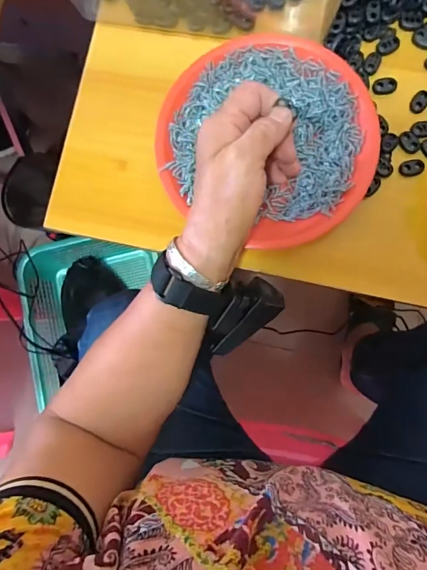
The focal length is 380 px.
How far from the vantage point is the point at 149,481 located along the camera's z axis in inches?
11.30

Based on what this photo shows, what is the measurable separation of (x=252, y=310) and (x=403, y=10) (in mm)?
320

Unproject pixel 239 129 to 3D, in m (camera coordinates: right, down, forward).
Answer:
(0.018, -0.106, 0.261)

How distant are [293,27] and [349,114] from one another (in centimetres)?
11.0

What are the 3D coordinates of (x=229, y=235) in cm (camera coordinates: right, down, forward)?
(1.1, -3.5, 26.9)

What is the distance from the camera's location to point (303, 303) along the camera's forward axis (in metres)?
0.834

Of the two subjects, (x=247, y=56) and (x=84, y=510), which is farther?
(x=247, y=56)

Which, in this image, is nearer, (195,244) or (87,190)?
(195,244)

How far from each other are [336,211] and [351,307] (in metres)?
0.524

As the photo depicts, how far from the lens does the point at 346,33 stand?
0.362 metres

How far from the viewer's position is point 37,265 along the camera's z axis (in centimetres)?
81.5

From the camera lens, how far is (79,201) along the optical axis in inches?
14.59

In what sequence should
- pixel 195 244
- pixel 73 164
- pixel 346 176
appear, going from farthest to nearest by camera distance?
pixel 73 164
pixel 346 176
pixel 195 244

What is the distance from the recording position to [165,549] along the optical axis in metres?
0.221

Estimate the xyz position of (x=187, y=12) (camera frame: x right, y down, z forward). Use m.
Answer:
(-0.026, -0.270, 0.379)

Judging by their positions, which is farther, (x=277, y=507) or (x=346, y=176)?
(x=346, y=176)

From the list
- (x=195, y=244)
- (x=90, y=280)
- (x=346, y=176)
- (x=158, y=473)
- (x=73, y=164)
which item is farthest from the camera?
(x=90, y=280)

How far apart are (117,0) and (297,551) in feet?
1.626

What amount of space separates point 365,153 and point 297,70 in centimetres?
10.0

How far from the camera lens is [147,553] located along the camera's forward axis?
215 millimetres

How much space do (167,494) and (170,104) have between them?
1.068 feet

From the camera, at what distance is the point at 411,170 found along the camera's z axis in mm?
352

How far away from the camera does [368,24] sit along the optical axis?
0.363m
